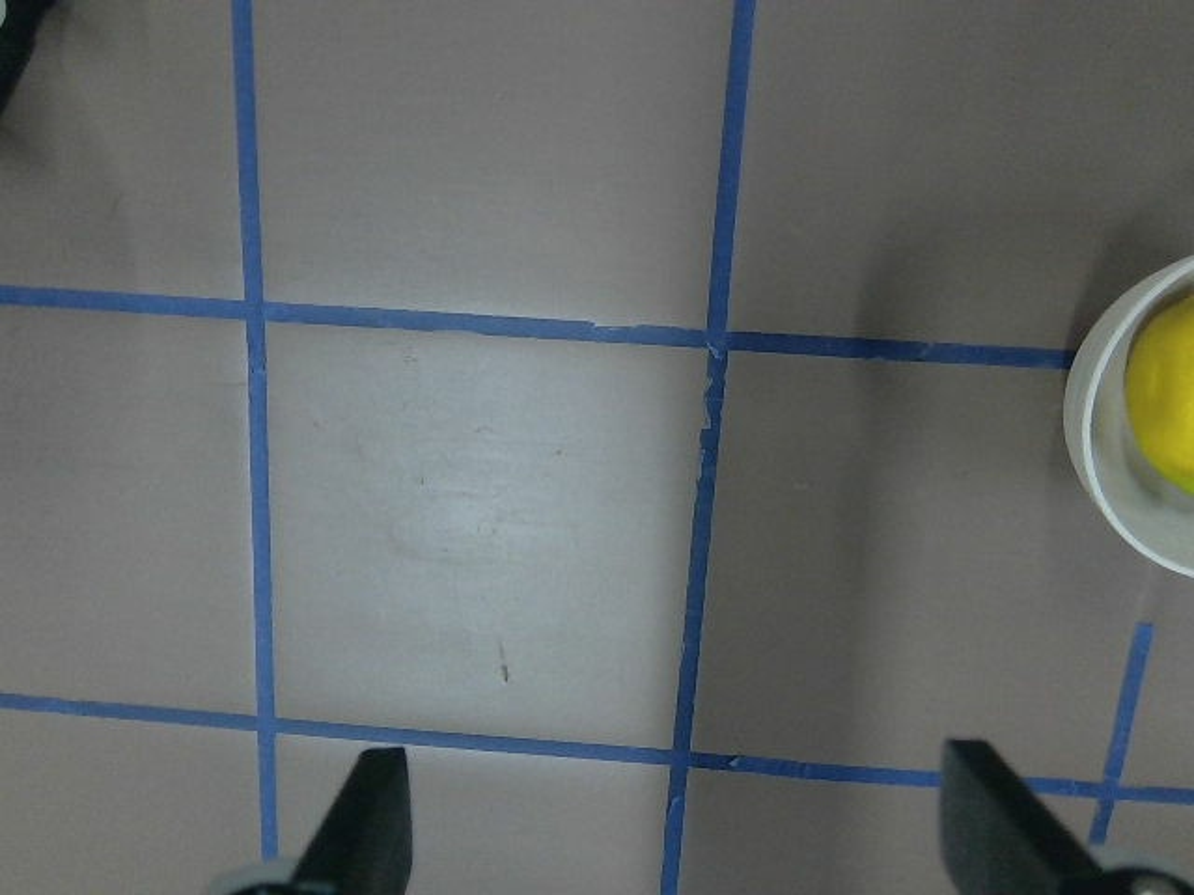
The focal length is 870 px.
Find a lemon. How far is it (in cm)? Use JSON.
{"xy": [1159, 381], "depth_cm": 39.5}
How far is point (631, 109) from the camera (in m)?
0.418
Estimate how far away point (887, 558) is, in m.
0.463
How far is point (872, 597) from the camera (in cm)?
46.9
